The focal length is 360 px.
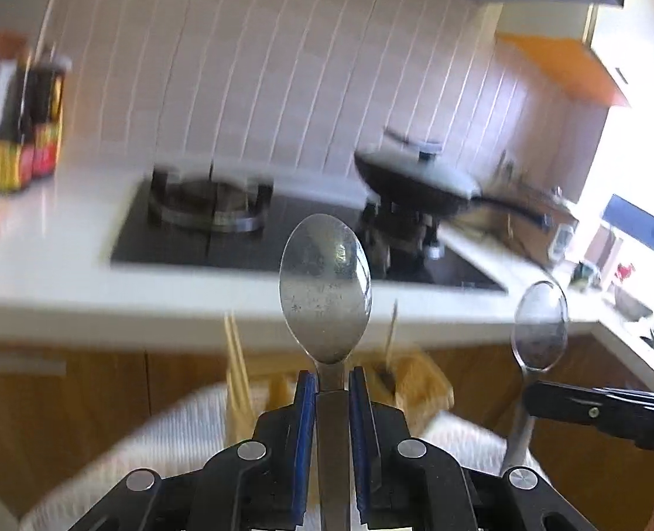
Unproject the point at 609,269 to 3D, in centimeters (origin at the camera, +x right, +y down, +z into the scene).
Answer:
(107.8, -1.0, 106.3)

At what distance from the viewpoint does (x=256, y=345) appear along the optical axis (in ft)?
1.311

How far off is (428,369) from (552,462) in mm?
929

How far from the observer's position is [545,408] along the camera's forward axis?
15.1 cm

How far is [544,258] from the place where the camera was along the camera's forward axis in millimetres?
1033

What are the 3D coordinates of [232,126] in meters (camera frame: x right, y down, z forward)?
(-0.236, -0.349, 0.831)

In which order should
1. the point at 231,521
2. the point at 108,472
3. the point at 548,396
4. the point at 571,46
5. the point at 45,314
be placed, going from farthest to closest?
the point at 571,46 > the point at 45,314 > the point at 108,472 > the point at 548,396 > the point at 231,521

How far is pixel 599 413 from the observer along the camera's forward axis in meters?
0.127

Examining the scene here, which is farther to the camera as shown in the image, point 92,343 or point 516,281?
point 516,281

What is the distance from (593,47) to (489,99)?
1.423 ft

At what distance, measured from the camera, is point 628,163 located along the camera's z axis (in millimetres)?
1115

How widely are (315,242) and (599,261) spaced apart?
4.542ft

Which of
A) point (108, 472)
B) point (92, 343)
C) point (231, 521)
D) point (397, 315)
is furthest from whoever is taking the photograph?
point (397, 315)

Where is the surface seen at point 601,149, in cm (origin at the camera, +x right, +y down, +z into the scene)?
(108.7, -49.0, 107.4)

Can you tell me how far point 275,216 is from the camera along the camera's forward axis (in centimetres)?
68.7

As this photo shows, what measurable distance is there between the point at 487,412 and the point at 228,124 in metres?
0.970

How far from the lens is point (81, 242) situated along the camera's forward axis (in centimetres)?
40.8

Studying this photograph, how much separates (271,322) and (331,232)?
28.7 cm

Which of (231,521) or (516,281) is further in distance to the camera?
(516,281)

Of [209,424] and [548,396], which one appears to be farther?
[209,424]

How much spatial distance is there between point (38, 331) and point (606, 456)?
1239mm

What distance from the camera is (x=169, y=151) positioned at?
31.59 inches

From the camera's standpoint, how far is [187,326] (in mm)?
358
